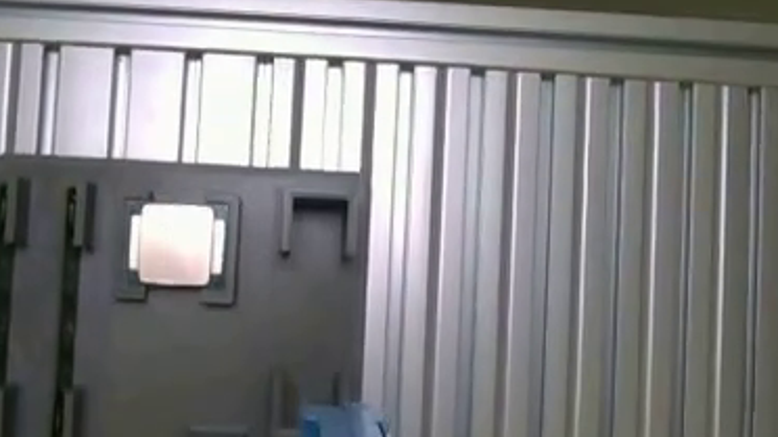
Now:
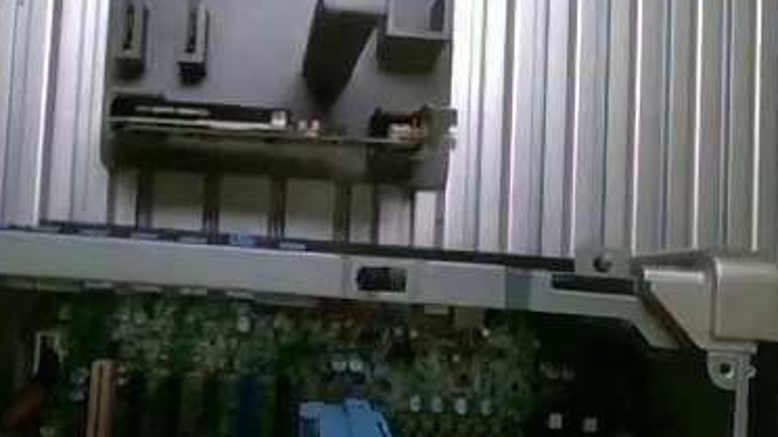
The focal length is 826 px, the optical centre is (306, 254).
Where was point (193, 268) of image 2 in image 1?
out of view
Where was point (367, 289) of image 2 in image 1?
out of view
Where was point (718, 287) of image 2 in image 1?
out of view
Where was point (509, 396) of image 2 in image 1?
out of view
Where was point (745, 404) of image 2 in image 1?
out of view
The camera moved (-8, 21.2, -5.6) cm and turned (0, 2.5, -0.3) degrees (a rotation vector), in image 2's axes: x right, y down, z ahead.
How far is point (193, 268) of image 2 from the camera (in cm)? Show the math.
In image 1: out of view, so can't triangulate
Depth by eye ≈ 31.8 cm
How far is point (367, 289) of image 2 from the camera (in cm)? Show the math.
In image 1: out of view, so can't triangulate
Depth by eye ≈ 32.4 cm
